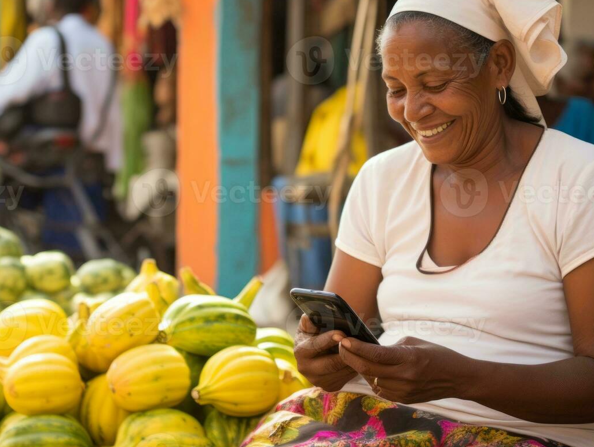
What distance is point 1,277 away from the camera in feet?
12.4

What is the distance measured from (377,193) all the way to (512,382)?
0.71 metres

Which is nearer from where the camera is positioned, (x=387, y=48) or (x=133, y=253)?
(x=387, y=48)

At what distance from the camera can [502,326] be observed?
198 cm

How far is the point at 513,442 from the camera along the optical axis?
185 centimetres

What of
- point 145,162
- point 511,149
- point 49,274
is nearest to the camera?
point 511,149

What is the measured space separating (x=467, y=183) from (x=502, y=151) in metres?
0.12

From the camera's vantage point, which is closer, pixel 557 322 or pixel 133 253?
pixel 557 322

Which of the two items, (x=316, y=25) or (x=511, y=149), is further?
(x=316, y=25)

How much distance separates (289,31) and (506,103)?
4239 millimetres

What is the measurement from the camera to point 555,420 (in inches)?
72.3

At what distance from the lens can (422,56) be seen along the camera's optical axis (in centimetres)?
205

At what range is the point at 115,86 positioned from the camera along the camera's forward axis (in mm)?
7792

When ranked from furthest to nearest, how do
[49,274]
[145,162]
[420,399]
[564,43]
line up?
1. [145,162]
2. [564,43]
3. [49,274]
4. [420,399]

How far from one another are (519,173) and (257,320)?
2.93m

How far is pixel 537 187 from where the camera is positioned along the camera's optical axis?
2043 mm

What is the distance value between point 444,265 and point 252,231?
10.9ft

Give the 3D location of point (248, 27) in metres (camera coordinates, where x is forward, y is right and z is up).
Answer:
(5.27, -0.29, 1.19)

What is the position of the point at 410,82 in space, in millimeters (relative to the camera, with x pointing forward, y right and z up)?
(2082, 272, 339)

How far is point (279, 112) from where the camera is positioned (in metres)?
6.68

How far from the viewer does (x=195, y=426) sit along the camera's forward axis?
7.75 ft

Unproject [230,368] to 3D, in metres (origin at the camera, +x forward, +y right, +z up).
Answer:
(2.37, -0.18, -0.40)

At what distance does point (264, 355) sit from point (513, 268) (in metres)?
0.81
